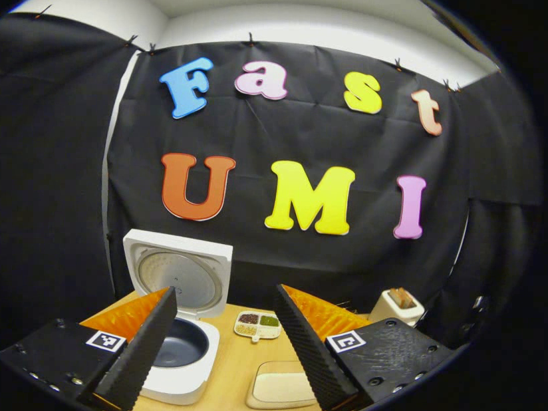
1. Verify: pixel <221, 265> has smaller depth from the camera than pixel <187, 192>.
yes
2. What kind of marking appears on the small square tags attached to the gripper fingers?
The tags bear a black-and-white square pattern resembling a fiducial marker.
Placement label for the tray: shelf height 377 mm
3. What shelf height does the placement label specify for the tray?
377 mm
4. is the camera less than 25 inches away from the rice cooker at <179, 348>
yes
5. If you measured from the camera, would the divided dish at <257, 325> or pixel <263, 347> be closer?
pixel <263, 347>
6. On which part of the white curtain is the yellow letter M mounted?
The curtain is black, not white.
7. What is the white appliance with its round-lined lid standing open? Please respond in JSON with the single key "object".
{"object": "rice cooker"}
